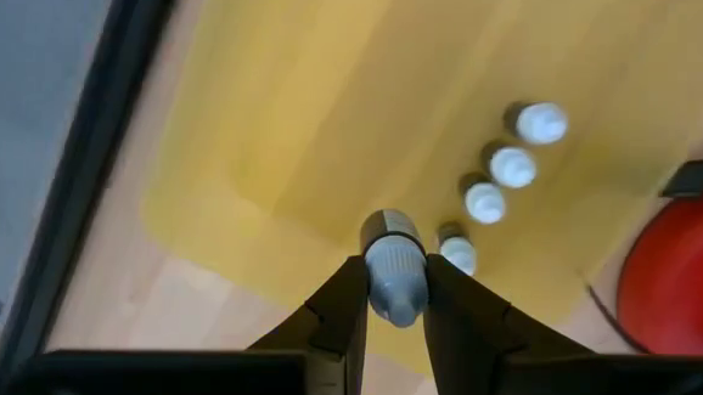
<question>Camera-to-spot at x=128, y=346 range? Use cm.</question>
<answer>About 28.2 cm.</answer>
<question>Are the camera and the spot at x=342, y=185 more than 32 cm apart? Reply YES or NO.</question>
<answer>NO.</answer>
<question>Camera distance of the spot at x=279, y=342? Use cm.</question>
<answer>About 6.1 cm.</answer>
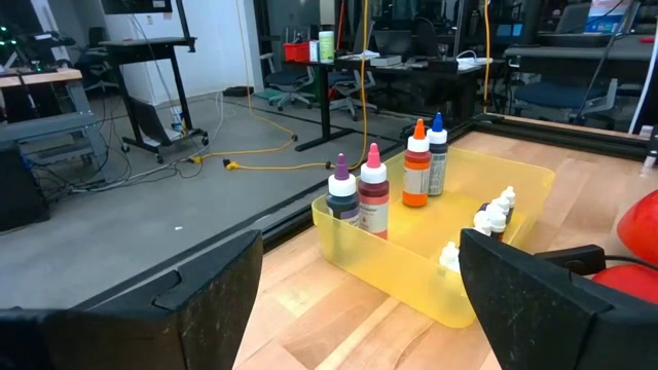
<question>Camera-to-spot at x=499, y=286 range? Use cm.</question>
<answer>About 8.3 cm.</answer>
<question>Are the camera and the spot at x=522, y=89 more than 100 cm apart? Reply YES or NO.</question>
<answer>YES.</answer>
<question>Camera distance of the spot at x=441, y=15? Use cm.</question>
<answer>About 276.4 cm.</answer>
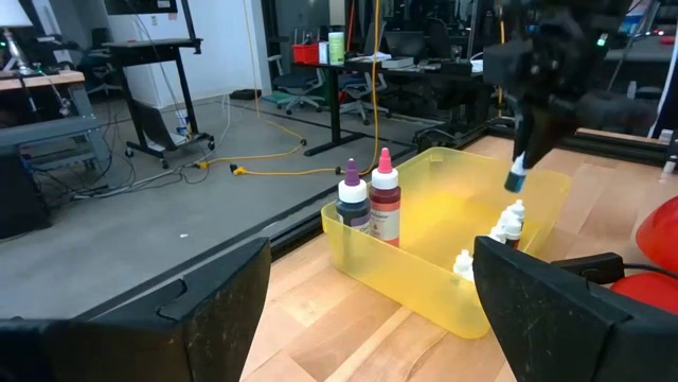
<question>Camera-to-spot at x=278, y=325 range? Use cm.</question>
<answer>About 31.1 cm.</answer>
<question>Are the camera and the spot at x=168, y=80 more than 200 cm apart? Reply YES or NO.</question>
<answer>YES.</answer>
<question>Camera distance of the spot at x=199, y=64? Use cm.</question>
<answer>About 425.1 cm.</answer>
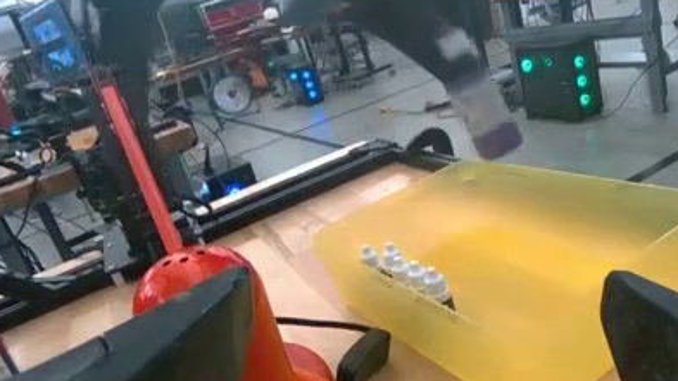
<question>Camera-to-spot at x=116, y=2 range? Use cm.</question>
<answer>About 55.7 cm.</answer>
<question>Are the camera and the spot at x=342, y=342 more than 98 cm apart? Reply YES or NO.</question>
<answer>NO.</answer>
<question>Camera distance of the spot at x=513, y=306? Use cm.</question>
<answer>About 41.4 cm.</answer>
